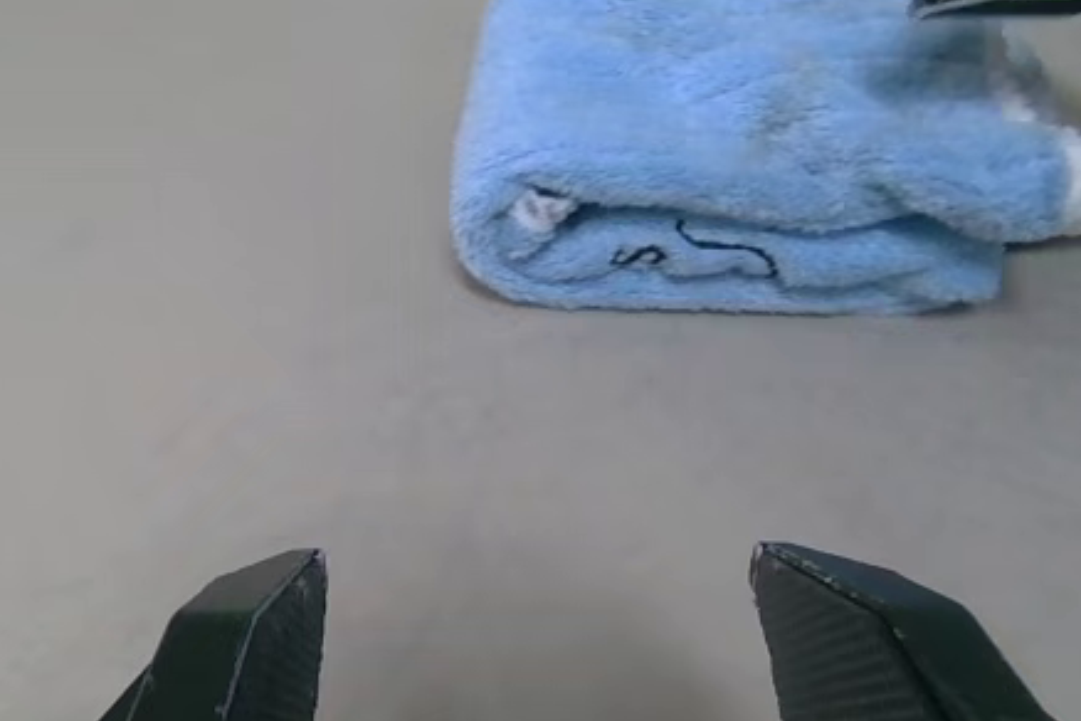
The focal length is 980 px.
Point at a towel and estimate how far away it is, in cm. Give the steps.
Location: (714, 119)
Opposite edges: (464, 110), (1059, 123)
Size in the image = √((1059 − 464)² + (123 − 110)²) = 595 px
Physical size ≈ 13.3 cm
Depth = focal length × physical size / size in the image = 980 × 13.3 / 595 = 21.9 cm
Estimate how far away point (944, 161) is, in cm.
20.2
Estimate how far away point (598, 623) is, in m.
0.17
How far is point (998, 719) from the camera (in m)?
0.07
